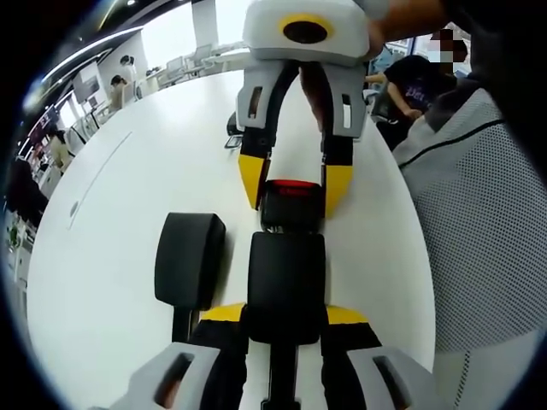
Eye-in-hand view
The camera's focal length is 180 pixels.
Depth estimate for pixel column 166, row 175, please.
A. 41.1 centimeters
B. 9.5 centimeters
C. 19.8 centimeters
C.
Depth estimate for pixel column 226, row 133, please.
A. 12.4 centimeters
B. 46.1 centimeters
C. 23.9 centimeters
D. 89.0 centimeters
C.
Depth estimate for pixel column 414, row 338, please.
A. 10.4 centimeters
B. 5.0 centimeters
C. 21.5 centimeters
A.
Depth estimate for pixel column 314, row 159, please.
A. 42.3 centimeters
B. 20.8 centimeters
B.
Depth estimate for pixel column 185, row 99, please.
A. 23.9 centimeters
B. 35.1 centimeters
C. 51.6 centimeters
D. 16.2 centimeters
B.
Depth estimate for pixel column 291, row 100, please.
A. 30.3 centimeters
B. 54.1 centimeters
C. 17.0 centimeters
A.
